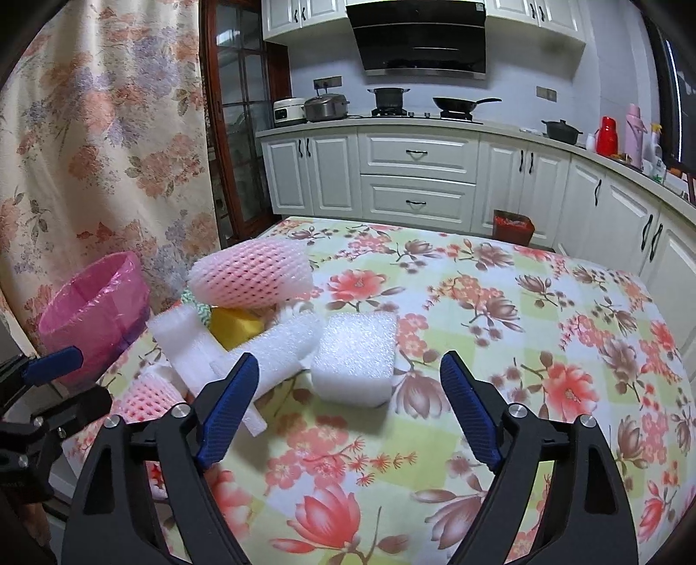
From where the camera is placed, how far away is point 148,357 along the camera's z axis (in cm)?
26.2

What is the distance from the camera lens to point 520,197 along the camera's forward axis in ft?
4.230

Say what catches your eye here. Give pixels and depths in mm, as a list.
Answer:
- white foam block (355,360): 189 mm
- small red-lined bin (513,226): 1231 mm

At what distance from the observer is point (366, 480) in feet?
0.516

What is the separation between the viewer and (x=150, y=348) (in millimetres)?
275

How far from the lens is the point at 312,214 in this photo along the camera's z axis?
6.333 feet

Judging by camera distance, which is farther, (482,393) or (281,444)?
(281,444)

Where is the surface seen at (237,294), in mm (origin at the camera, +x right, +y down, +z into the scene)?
(-103, 7, 233)

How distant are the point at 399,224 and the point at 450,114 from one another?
2.748 ft

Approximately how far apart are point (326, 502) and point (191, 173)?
72.5 centimetres

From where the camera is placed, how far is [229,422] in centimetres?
8.0

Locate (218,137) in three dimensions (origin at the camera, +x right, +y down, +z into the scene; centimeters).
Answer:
(-92.5, -105.6, 151.1)

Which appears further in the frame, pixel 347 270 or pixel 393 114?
pixel 393 114

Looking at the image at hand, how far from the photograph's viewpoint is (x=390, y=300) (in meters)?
0.320

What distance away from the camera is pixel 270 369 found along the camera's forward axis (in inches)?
6.96

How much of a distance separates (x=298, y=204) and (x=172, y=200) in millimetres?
1451

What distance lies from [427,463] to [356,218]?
5.764 feet

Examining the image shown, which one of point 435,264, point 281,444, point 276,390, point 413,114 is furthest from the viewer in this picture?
point 413,114
